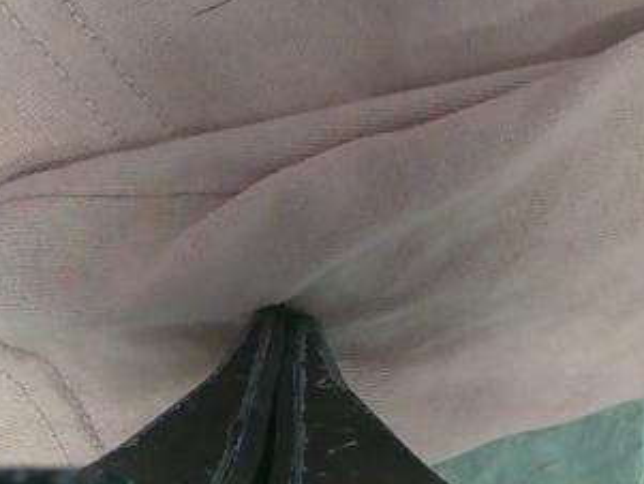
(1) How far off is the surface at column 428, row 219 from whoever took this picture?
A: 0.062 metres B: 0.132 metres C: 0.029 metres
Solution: B
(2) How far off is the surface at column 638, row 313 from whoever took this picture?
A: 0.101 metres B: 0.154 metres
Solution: B
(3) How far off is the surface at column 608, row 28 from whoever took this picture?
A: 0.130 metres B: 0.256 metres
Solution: A
